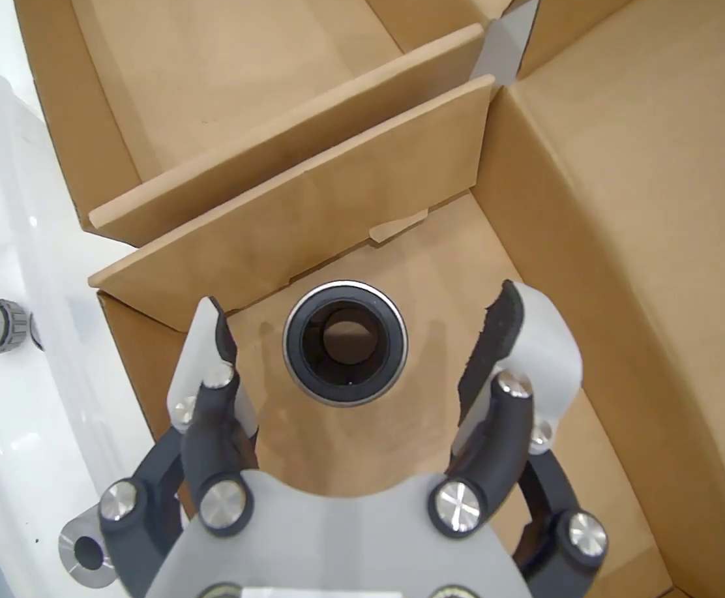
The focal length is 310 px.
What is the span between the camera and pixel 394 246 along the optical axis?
19.3 centimetres

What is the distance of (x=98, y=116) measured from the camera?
18.7 cm

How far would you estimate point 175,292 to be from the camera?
6.10 inches

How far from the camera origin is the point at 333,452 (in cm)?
18.7

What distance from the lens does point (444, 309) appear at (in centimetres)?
18.9

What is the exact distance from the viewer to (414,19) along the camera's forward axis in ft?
0.560

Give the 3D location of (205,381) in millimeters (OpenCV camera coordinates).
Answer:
(-44, 23, 86)

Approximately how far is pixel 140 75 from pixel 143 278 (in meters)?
0.178

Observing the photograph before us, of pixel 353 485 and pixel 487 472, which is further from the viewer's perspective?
pixel 353 485

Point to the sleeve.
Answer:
(345, 345)

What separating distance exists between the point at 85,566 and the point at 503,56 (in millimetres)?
315

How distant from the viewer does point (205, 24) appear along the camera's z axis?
20.9 cm

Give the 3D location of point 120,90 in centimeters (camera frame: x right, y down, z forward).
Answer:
(-17.6, -15.2, 20.8)

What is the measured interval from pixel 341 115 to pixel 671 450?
21.6 centimetres

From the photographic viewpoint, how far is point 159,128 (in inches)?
8.04

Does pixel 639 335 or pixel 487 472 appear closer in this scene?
pixel 487 472

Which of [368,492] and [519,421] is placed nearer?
[519,421]

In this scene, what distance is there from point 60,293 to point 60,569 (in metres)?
0.223
